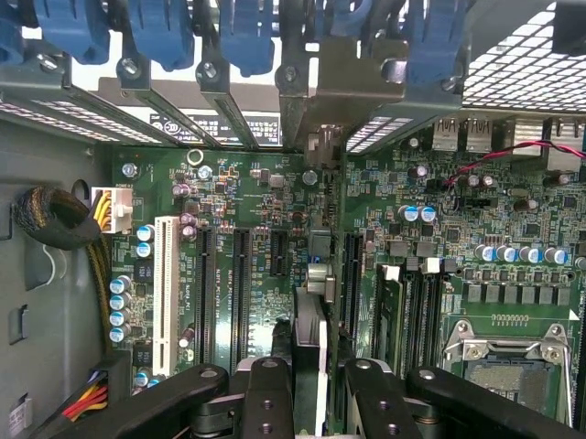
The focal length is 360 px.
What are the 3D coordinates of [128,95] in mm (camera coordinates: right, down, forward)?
(-46, -36, 100)

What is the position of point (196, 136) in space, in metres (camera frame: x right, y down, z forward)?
(-0.045, -0.041, 0.169)

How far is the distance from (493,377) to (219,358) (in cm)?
15.9

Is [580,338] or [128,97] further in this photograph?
[580,338]

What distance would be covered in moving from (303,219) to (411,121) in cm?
10.2

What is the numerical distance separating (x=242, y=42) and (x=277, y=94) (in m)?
0.022

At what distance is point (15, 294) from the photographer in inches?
5.61

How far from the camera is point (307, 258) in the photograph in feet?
0.666

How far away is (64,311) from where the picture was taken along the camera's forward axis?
0.174m

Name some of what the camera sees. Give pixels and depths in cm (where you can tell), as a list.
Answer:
- green motherboard [228, 183]: 20.1 cm
- processor socket [503, 366]: 20.8 cm
- gpu [310, 311]

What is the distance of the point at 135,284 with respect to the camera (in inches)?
7.93

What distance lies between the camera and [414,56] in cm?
8.1

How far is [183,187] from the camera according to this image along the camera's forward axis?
0.654 feet

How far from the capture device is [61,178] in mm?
166

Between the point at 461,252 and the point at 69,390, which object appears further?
the point at 461,252

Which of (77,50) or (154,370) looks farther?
(154,370)

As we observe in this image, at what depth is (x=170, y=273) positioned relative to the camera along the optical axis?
0.193 m

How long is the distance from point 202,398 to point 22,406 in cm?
11.4
